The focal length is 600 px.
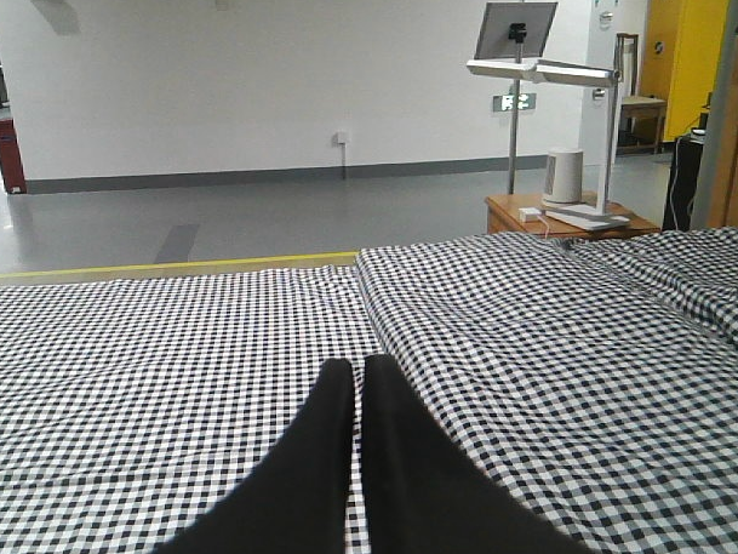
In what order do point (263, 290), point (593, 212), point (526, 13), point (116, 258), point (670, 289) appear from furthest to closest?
1. point (116, 258)
2. point (526, 13)
3. point (593, 212)
4. point (263, 290)
5. point (670, 289)

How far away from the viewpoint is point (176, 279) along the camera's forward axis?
1482 millimetres

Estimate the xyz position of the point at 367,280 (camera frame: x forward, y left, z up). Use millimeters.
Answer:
(1314, 3, -8)

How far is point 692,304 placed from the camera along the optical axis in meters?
1.129

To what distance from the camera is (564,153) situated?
6.386 ft

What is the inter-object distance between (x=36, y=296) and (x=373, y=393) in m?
1.521

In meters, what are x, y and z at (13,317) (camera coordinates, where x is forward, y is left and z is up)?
(1.297, 0.766, -0.086)

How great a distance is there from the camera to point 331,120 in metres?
4.699

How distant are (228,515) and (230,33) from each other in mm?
4773

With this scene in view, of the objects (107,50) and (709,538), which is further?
(107,50)

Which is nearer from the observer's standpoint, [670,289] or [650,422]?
[650,422]

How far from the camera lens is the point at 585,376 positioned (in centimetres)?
85.8

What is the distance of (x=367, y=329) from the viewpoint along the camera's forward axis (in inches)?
46.75

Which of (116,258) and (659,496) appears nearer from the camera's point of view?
(659,496)

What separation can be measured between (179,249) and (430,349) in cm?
263.8

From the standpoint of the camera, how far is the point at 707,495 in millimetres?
629

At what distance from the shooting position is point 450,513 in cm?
6.8

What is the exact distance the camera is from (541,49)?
2.290 metres

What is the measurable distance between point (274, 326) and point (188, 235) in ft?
8.256

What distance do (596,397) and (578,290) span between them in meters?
0.362

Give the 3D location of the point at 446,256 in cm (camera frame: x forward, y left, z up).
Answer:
(135.6, -17.5, 4.7)

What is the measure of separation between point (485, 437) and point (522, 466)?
6.6 centimetres

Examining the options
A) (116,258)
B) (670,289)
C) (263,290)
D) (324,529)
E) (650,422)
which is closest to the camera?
(324,529)
